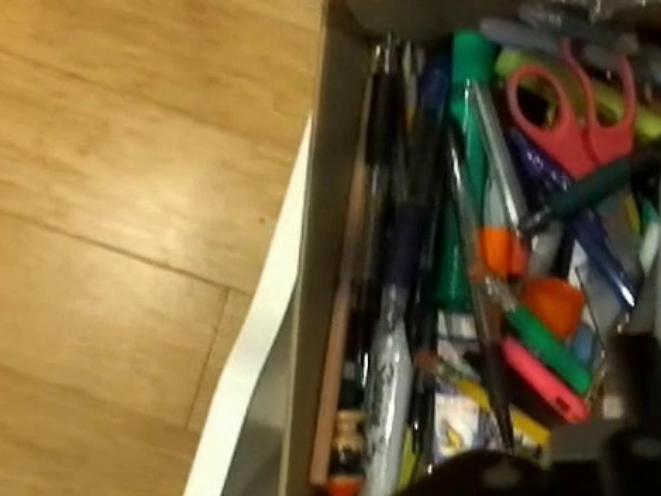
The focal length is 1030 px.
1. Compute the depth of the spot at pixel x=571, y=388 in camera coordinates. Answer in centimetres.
Roughly 41.9 cm
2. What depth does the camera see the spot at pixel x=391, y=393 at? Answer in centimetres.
Roughly 43.6 cm
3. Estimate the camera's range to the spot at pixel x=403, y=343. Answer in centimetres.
Roughly 43.0 cm
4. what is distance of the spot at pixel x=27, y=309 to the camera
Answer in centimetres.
Roughly 101.1 cm
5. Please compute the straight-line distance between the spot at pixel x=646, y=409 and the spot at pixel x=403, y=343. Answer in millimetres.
Roughly 296 mm
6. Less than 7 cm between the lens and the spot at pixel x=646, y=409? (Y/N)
N
